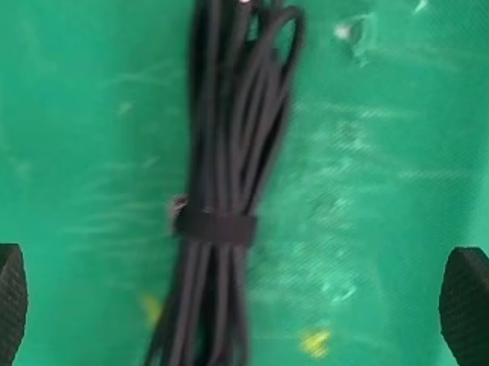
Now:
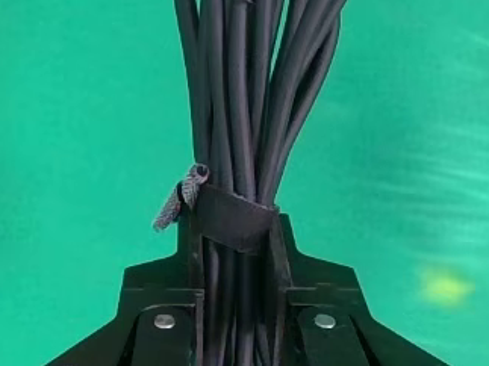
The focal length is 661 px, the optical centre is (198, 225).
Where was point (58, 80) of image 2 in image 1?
out of view
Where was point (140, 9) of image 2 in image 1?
out of view
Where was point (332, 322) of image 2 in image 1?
on the gripper
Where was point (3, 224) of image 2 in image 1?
out of view
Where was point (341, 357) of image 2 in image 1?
on the gripper
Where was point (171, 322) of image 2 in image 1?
on the gripper
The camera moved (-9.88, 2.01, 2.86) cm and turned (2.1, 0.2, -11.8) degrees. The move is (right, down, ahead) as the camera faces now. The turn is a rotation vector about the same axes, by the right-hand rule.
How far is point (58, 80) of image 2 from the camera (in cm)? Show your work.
In image 1: out of view, so can't triangulate
Depth by eye ≈ 26.0 cm
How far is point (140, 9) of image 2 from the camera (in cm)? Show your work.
In image 1: out of view, so can't triangulate
Depth by eye ≈ 24.9 cm
